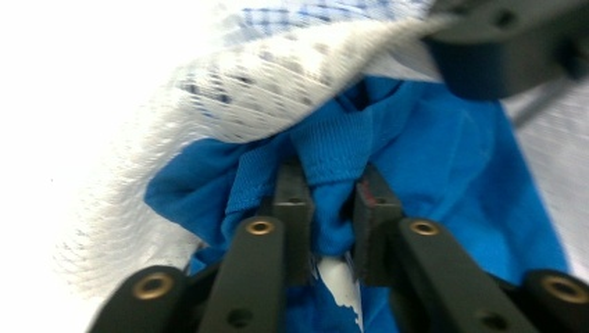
The z-distance from the camera to the point at x=142, y=83 is 17.8 cm.
From the camera's viewpoint, the closer of the point at x=378, y=272 and the blue garment at x=429, y=165 is the point at x=378, y=272.
Seen from the camera, of the point at x=75, y=131 and the point at x=374, y=183 the further one is the point at x=75, y=131.
The scene depth at the point at x=304, y=171 is 8.2 cm.
The point at x=372, y=207 sits 6.6 cm from the camera.
By my estimate, the point at x=347, y=255 is 7.8 cm from the camera.
